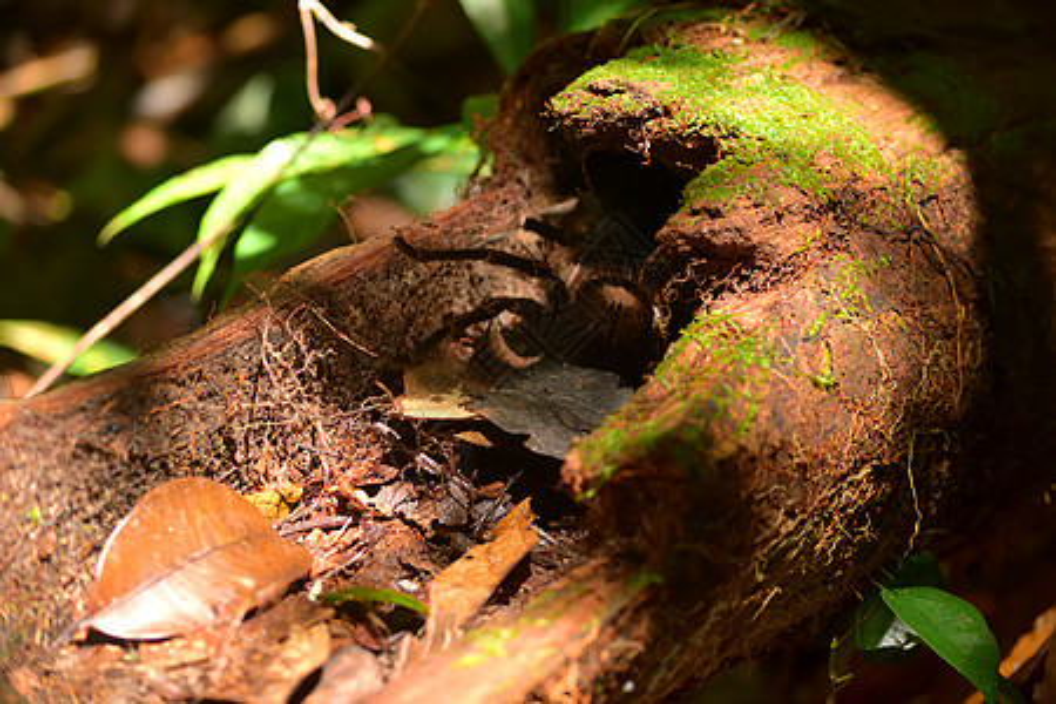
the spider at pixel (x=573, y=296) distance from the green leaf at pixel (x=308, y=198)	6 in
true width of the dry brown leaf at pixel (x=188, y=562)	2 in
more distant of the dry brown leaf at pixel (x=188, y=562) / the spider	the spider
